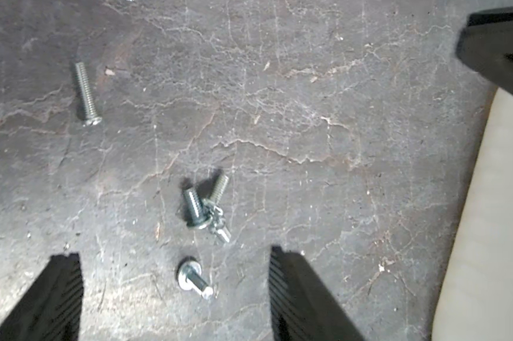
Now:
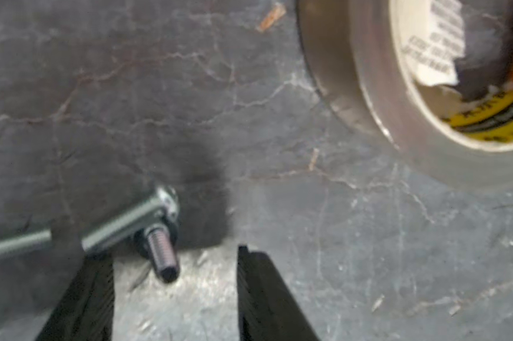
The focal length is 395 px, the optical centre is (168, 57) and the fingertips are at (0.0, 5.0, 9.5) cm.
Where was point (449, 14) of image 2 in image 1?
out of view
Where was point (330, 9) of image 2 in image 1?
out of view
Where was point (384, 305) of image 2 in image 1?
[271, 67]
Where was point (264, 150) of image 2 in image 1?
out of view
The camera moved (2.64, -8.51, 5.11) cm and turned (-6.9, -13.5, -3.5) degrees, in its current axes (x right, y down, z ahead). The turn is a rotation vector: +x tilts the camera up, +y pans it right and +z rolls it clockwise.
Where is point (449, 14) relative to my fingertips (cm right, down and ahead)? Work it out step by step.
Same point in image 1: out of view, so can't triangulate
Estimated depth ≈ 10.0 cm
Right of the camera = (x - centre x) · depth / focal length = (449 - 168) · 10.0 / 395 = 7.1 cm
Down from the camera = (y - centre y) · depth / focal length = (14 - 57) · 10.0 / 395 = -1.1 cm
From the fingertips = (right, down, depth) - fingertips = (7.1, -1.1, 10.0) - (0.0, 5.0, 9.5) = (7.1, -6.1, 0.5) cm
Between the fingers? no
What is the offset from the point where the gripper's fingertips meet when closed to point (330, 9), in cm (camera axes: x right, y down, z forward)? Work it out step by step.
Same point in image 1: out of view, so can't triangulate
Estimated depth ≈ 8.6 cm
Right of the camera = (x - centre x) · depth / focal length = (330 - 168) · 8.6 / 395 = 3.5 cm
Down from the camera = (y - centre y) · depth / focal length = (9 - 57) · 8.6 / 395 = -1.0 cm
From the fingertips = (right, down, depth) - fingertips = (3.5, -1.0, 8.6) - (0.0, 5.0, 9.5) = (3.5, -6.0, -0.9) cm
Between the fingers? no
